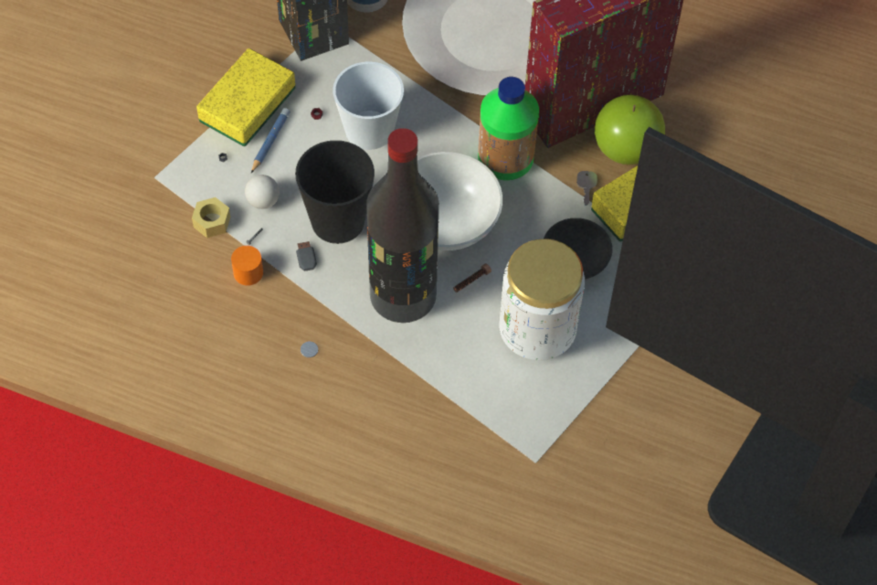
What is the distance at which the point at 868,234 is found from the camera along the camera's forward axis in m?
2.063

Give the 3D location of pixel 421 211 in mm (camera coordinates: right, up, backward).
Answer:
(-17, 83, -1821)

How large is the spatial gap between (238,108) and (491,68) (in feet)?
1.037

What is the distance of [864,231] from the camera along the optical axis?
206.5 cm

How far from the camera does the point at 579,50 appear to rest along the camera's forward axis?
197.6 centimetres

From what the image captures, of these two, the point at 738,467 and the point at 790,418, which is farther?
the point at 738,467

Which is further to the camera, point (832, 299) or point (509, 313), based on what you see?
point (509, 313)

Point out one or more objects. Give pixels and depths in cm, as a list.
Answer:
- key (586, 183): 208.7 cm
- cup (368, 102): 212.3 cm

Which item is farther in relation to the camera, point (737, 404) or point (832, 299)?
point (737, 404)

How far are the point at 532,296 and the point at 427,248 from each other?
0.122 metres

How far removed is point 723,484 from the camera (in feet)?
6.196

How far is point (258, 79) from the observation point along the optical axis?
2.121 meters

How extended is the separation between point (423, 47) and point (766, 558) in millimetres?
753

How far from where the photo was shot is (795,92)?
216.5cm

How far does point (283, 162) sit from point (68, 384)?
372 mm

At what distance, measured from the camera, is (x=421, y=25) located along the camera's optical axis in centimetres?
219.3

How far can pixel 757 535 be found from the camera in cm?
186.0

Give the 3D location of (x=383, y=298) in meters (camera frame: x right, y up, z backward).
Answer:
(-0.061, -0.007, -1.957)
